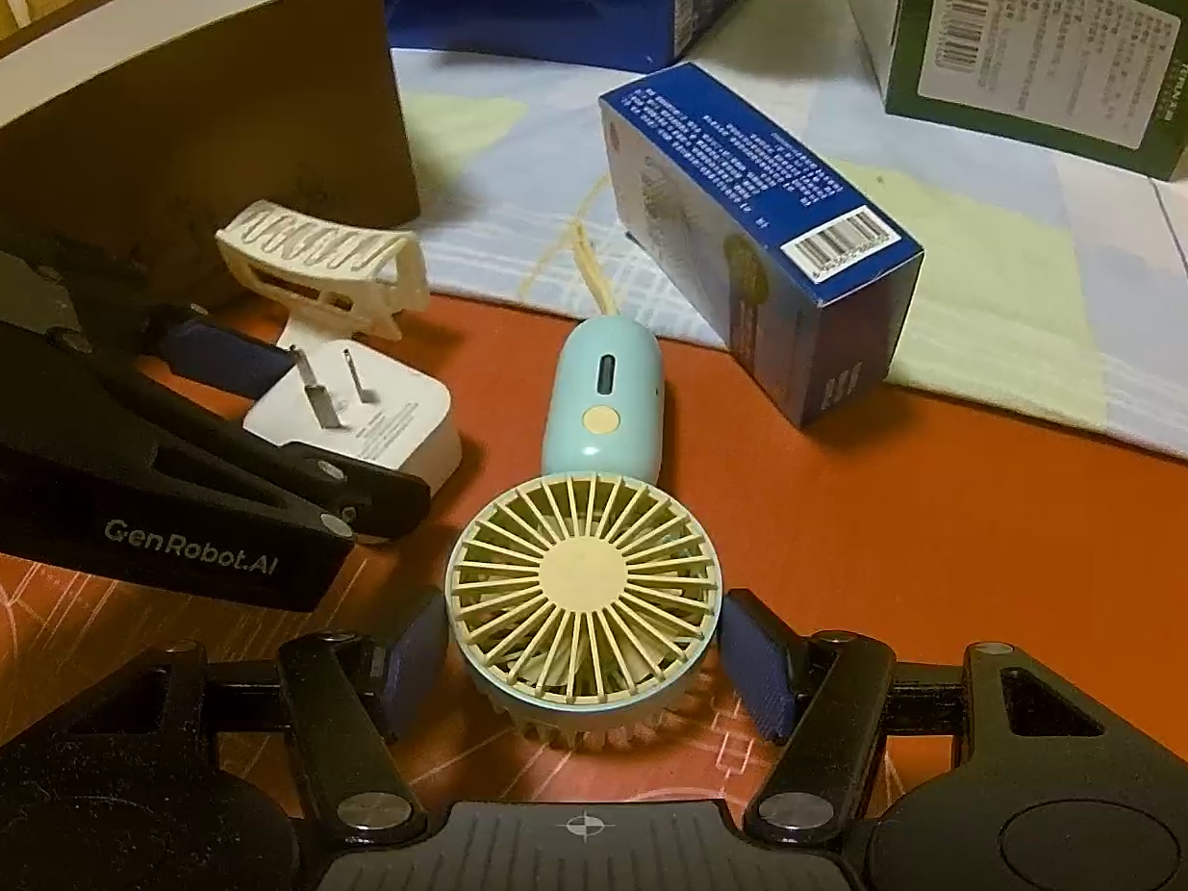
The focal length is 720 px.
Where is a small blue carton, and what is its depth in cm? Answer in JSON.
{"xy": [802, 275], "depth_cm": 17.6}
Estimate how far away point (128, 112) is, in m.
0.197
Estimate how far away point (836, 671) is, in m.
0.086
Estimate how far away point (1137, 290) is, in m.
0.257
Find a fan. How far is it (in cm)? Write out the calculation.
Position in the image: (583, 588)
Endpoints: (460, 646), (718, 563)
Apparent size = sqrt((718 - 460)^2 + (646 - 563)^2) = 271 px
Real size ≈ 5.3 cm
Depth = focal length * real size / apparent size = 720 * 5.3 / 271 = 14.1 cm
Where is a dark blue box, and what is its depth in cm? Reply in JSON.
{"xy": [615, 2], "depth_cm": 35.1}
